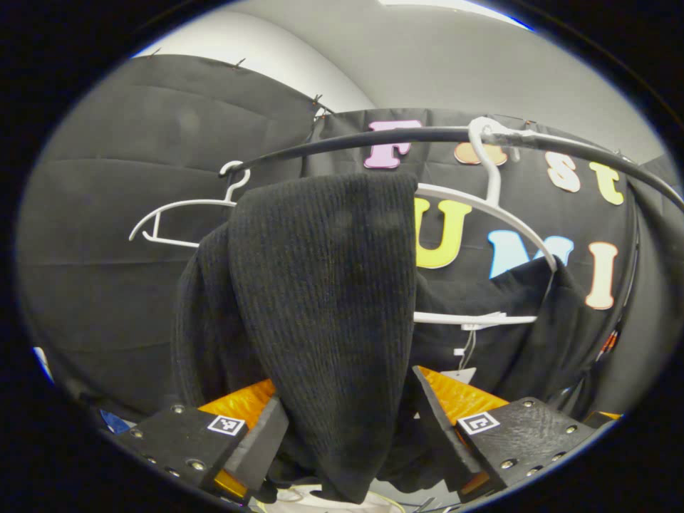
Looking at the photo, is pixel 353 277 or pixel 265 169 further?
pixel 265 169

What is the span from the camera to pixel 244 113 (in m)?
0.91

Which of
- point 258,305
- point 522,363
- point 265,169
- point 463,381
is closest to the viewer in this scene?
point 258,305

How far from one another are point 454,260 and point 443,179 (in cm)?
40.6

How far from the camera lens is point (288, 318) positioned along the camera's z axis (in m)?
0.10

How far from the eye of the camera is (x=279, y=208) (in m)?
0.11

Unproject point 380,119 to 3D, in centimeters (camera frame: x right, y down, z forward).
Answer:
(21.9, -94.0, 112.3)

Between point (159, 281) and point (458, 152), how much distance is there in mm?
1399

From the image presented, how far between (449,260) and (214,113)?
1.33 meters

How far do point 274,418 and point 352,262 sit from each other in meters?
0.10

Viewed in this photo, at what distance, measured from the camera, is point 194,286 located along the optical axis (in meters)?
0.11

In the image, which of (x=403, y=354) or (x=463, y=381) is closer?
(x=403, y=354)

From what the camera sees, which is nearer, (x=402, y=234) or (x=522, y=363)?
(x=402, y=234)

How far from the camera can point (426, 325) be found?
0.622 ft

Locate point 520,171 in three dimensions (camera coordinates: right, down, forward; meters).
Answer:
(0.690, -0.384, 0.621)

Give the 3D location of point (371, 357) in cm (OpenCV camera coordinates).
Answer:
(1.5, 5.9, 10.6)

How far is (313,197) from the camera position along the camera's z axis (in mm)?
109

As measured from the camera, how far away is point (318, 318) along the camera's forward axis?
10.4cm

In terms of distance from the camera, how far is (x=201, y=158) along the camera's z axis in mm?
769

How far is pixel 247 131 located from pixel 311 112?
24.72 inches

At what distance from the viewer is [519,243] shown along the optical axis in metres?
0.68

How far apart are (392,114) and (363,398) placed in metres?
1.46

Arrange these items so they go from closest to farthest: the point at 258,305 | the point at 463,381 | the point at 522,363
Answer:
the point at 258,305 < the point at 522,363 < the point at 463,381
